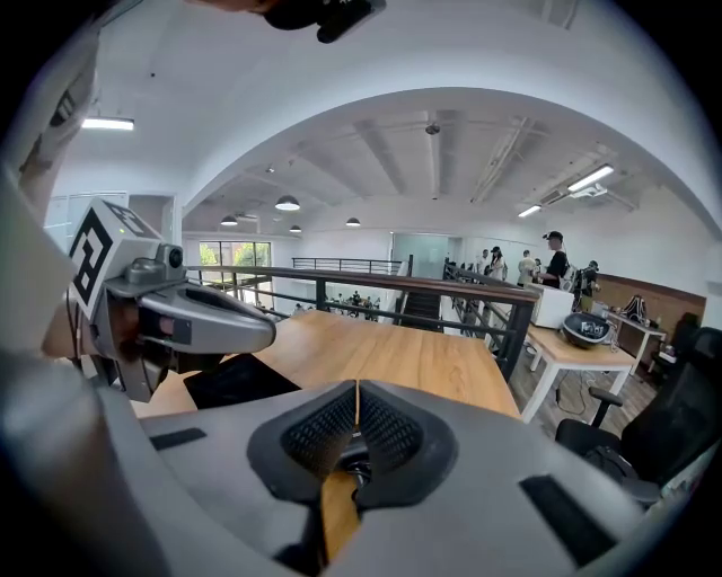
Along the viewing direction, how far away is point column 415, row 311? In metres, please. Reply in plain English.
In this image, the depth of point column 415, row 311 is roughly 5.194 metres.
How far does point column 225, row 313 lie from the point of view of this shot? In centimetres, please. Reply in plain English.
Point column 225, row 313 appears at a camera distance of 10.8 centimetres.
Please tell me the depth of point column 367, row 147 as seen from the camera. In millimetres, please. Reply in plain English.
From where the picture was taken, point column 367, row 147 is about 3016 millimetres away.
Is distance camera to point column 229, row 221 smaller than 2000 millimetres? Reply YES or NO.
NO
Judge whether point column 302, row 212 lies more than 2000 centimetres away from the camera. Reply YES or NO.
NO
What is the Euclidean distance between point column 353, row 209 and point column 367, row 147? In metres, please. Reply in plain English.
The direct distance between point column 353, row 209 and point column 367, row 147 works out to 3.091 metres.
